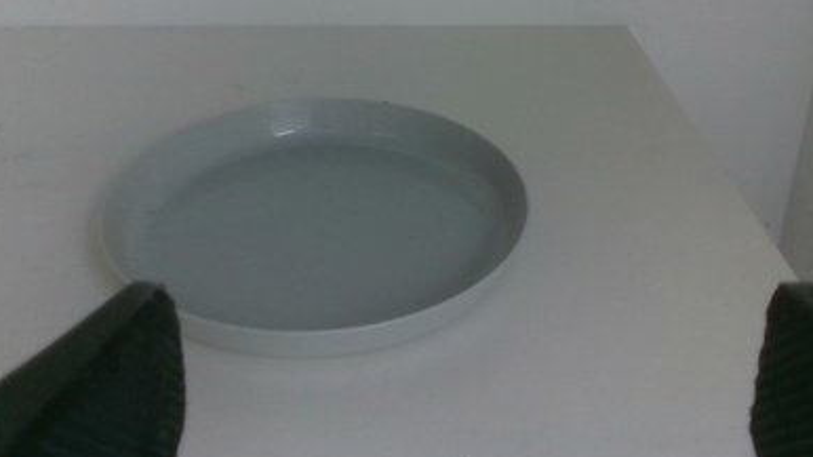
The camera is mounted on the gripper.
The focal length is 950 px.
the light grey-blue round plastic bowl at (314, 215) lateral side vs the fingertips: left
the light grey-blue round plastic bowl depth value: 44.0 centimetres
